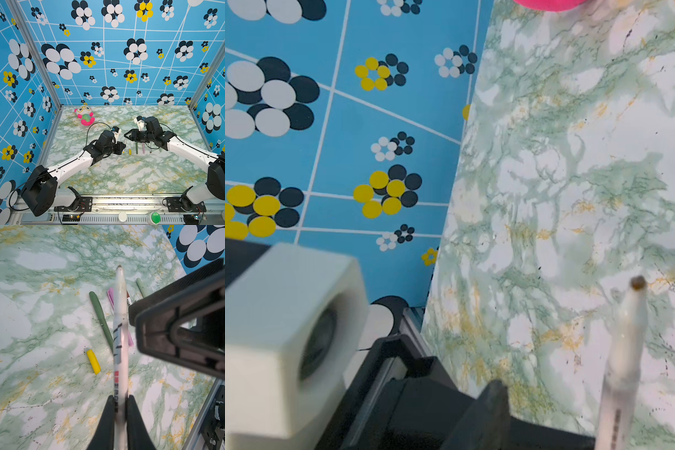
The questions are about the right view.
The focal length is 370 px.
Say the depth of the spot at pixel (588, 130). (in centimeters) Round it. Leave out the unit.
34
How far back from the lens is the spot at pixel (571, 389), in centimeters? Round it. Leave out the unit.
34
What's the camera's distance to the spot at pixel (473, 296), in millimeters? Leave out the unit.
531
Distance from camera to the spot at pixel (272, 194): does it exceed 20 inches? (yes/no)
yes
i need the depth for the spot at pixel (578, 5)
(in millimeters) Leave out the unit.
374
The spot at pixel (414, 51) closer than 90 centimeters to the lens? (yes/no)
yes
